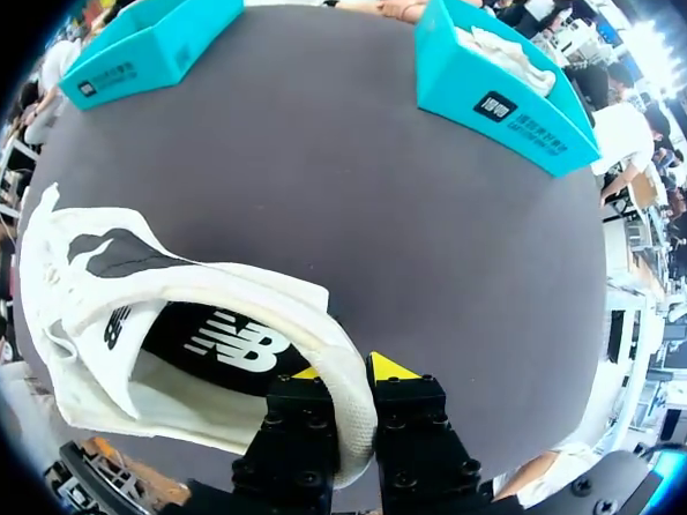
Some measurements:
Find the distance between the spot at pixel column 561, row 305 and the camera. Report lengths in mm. 320 mm
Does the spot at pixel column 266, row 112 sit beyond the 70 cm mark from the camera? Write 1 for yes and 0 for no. 0
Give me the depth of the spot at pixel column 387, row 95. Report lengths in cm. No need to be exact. 31 cm
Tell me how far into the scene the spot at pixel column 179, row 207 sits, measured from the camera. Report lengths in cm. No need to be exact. 25 cm
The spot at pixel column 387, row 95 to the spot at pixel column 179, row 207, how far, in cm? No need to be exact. 33 cm
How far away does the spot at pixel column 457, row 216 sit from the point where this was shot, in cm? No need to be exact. 30 cm
